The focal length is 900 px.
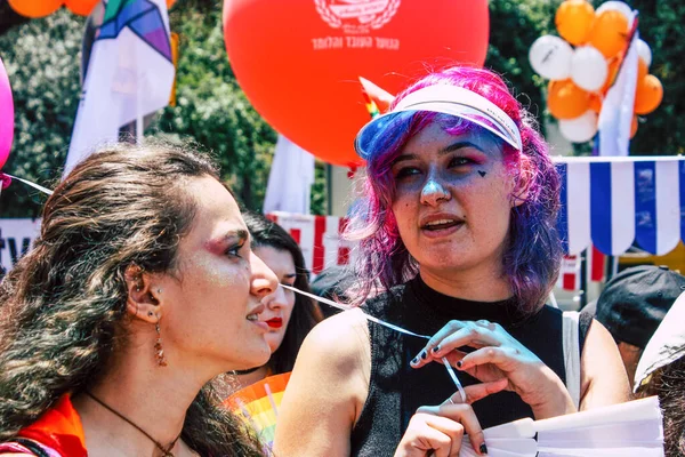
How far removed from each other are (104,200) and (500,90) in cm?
93

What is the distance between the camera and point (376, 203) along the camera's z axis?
2141 mm

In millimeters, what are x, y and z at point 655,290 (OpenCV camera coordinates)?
(1180, 234, 3373)

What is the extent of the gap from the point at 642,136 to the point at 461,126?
11.4 meters

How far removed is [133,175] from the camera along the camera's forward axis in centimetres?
174

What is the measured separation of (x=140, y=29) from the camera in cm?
461

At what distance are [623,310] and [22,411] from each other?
97.7 inches

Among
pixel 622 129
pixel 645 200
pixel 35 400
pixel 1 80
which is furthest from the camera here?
pixel 622 129

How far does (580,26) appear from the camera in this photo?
795 cm

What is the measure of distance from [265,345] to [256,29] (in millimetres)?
2678

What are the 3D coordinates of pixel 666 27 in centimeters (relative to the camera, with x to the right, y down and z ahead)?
(456, -282, 1262)

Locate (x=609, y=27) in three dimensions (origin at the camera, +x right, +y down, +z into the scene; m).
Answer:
(2.28, -1.71, 7.66)

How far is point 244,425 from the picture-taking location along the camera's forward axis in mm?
2086

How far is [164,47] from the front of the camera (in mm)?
4660

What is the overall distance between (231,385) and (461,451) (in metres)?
0.82

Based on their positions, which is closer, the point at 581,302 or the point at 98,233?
the point at 98,233

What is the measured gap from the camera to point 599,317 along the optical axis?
139 inches

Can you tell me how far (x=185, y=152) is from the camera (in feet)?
6.29

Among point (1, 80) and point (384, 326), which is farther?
point (1, 80)

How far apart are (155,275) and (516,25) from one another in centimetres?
1324

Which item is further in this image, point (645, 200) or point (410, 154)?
point (645, 200)

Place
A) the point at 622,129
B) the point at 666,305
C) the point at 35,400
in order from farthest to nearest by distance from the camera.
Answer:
the point at 622,129 → the point at 666,305 → the point at 35,400

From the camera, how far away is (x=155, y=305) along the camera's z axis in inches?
65.8
